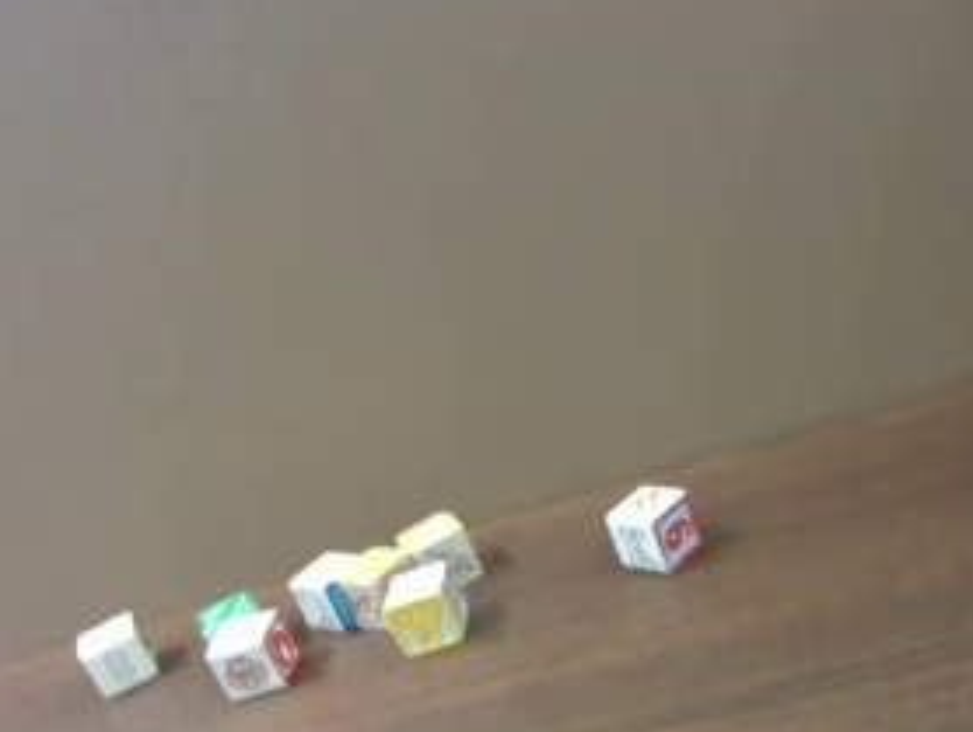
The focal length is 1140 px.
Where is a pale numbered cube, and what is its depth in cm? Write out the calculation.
Position in the image: (257, 649)
Endpoints: (211, 668), (290, 642)
Span in pixels = √((290 - 211)² + (668 - 642)²) = 83 px
Real span ≈ 3.9 cm
Distance = focal length × real span / span in pixels = 1140 × 3.9 / 83 = 53.6 cm
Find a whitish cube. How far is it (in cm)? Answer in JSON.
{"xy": [117, 656], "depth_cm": 60.6}
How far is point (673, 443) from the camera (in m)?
0.65
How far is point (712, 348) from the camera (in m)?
0.62
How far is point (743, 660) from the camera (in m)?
0.46
